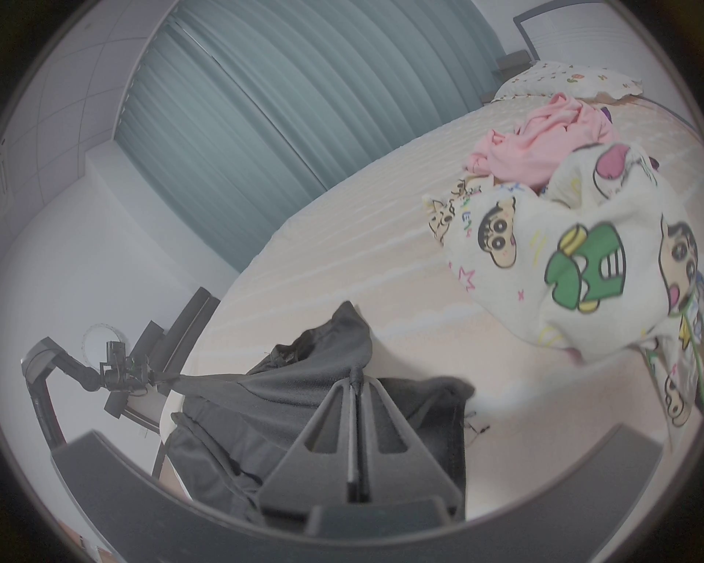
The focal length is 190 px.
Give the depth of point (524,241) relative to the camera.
8.9 cm

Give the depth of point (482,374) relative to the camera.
11.0 cm

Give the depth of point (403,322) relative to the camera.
18.3 cm

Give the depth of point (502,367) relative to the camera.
10.4 cm

